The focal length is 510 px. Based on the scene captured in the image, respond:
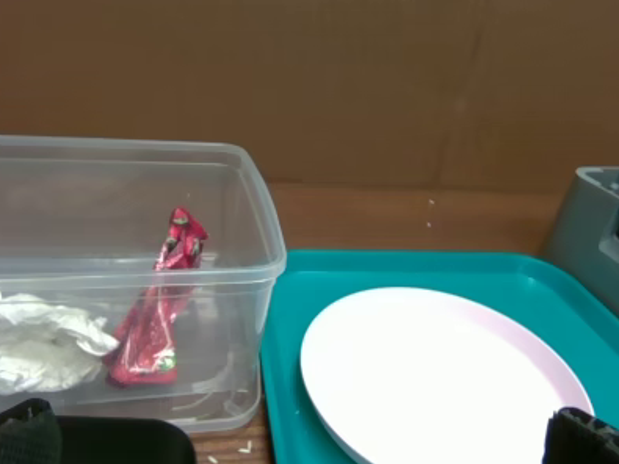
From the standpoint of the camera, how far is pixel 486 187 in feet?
2.256

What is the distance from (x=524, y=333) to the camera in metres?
0.373

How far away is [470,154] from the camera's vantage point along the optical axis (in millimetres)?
659

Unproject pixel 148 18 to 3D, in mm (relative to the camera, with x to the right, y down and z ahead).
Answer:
(-165, -219, 524)

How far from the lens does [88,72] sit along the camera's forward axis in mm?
541

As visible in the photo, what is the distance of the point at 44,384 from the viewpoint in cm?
27.9

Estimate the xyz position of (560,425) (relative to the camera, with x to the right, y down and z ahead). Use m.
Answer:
(0.045, 0.035, 0.090)

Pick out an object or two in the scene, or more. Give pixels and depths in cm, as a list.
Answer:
- black tray (116,436): 23.8 cm
- plate (436,387): 33.4 cm
- teal tray (303,436): 29.6 cm

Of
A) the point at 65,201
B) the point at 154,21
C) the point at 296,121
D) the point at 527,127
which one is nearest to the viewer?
the point at 65,201

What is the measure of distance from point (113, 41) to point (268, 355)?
14.90 inches

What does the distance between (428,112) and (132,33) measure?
13.60 inches

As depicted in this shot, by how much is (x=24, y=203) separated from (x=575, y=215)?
18.91 inches

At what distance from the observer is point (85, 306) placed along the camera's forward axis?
10.32 inches

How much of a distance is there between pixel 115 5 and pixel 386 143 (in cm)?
33.5

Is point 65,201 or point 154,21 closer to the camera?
point 65,201

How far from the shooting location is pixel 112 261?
420 millimetres

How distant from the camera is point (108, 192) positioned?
0.395 m

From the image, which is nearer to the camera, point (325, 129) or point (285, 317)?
point (285, 317)
